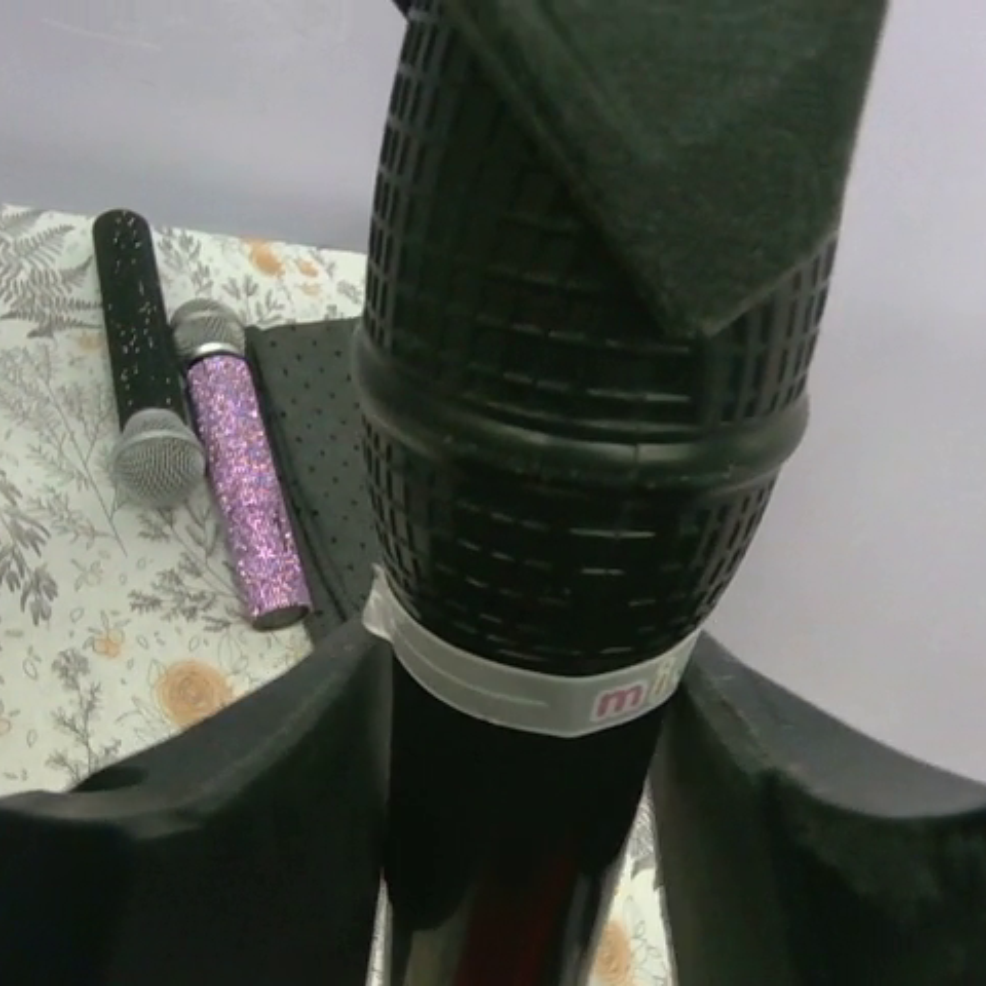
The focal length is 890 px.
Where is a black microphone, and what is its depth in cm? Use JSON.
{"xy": [584, 430], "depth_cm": 7.6}
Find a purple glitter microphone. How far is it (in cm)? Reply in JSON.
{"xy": [210, 333], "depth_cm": 57.8}
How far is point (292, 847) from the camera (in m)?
0.08
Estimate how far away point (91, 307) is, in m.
0.59
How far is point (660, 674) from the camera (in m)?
0.10
